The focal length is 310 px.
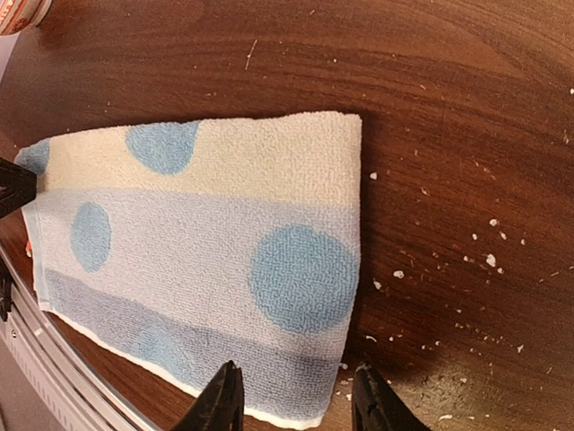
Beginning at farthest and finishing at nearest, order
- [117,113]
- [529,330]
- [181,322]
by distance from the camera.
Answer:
1. [117,113]
2. [181,322]
3. [529,330]

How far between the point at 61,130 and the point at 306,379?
26.4 cm

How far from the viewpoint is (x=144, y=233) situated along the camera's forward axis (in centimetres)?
14.8

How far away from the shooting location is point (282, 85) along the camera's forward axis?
137 millimetres

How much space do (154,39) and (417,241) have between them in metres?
0.200

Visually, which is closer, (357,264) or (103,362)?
(357,264)

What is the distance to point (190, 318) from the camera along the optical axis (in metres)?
0.136

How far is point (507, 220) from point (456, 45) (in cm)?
8.1

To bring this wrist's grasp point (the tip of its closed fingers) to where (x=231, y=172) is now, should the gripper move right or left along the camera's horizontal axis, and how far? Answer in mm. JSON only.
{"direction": "left", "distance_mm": 27}

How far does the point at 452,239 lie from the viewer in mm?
111

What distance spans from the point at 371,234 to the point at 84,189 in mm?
171

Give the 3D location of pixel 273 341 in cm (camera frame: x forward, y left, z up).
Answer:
(12.1, 0.7, -5.4)

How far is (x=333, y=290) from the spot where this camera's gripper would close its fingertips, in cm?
3.6

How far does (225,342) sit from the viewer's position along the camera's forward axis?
12.9cm

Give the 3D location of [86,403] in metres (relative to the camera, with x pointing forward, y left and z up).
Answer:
(0.187, 0.179, -0.166)

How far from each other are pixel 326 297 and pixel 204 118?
10.8cm

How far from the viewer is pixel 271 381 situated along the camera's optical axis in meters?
0.120

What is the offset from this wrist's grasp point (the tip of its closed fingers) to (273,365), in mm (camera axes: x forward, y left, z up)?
(28, 9, -10)

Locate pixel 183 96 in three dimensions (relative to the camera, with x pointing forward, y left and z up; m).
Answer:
(0.157, 0.061, 0.066)

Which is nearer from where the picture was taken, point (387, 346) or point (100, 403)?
point (387, 346)

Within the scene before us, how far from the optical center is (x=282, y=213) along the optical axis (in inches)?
4.79

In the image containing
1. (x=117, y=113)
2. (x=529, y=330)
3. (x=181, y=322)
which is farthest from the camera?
(x=117, y=113)

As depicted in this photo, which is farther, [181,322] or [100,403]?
[100,403]

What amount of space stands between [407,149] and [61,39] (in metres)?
0.351

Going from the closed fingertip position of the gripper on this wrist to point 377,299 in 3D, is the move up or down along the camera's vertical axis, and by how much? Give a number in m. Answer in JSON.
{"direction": "up", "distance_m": 0.019}

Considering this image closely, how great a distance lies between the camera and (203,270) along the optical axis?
0.444ft

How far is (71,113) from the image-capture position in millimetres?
199
